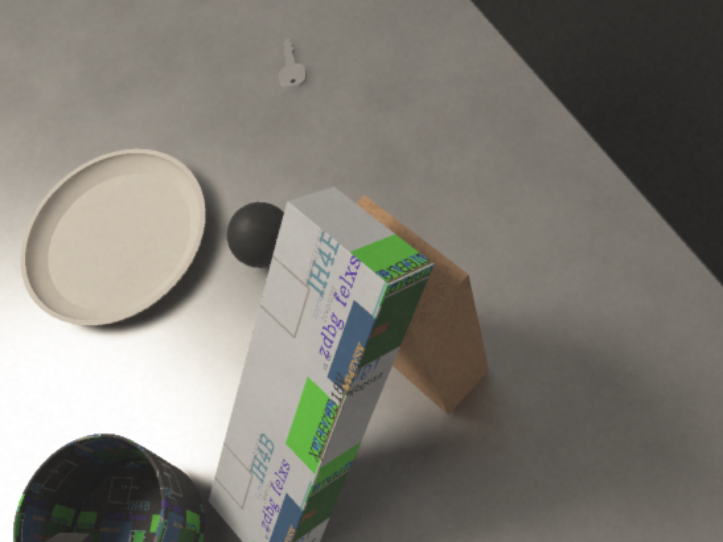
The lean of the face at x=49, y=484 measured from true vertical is 1°.
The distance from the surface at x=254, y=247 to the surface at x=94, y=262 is 0.134 meters.
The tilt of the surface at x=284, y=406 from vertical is 38°.
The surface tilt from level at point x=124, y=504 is 0°.
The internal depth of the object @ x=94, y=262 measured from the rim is 0.010 meters.
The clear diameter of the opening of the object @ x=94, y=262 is 0.131 meters.
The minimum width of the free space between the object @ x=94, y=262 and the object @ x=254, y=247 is 0.024 meters.
